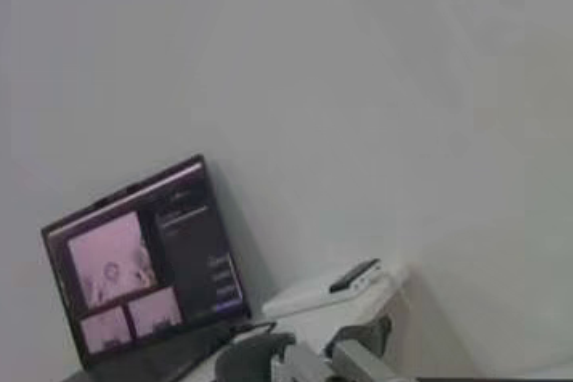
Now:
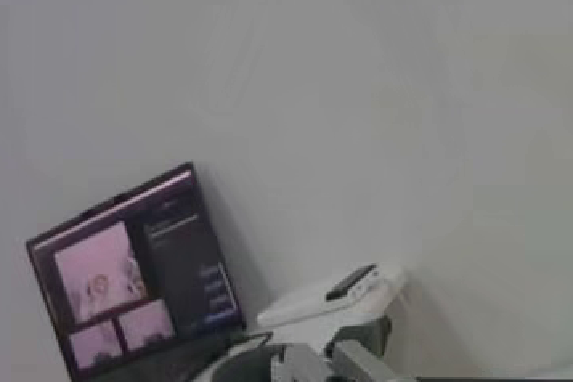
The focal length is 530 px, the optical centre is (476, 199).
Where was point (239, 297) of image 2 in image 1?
[246, 287]
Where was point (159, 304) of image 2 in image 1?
[168, 292]
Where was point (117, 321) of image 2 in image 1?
[127, 308]
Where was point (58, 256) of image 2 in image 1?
[72, 243]
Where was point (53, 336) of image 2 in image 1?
[65, 321]
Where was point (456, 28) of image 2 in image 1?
[462, 29]
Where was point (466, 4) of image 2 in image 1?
[472, 5]
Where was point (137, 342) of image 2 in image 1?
[146, 329]
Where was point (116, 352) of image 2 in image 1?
[125, 337]
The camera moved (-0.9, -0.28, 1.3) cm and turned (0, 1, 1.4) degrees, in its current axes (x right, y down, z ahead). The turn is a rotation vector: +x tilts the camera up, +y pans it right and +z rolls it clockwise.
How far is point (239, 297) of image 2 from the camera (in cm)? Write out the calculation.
Same point in image 1: (246, 287)
Lens distortion: small
With the camera's turn undone = (246, 287) rotated by (0, -1, -1.4) degrees = (237, 293)
Disparity in y = 293 − 297 = -4 px, too small to triangulate
Estimated depth ≈ 80.1 cm
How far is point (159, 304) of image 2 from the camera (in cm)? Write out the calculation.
Same point in image 1: (168, 292)
Lens distortion: small
With the camera's turn undone = (168, 292) rotated by (0, -1, -1.4) degrees = (158, 301)
Disparity in y = 301 − 304 = -3 px, too small to triangulate
Estimated depth ≈ 79.6 cm
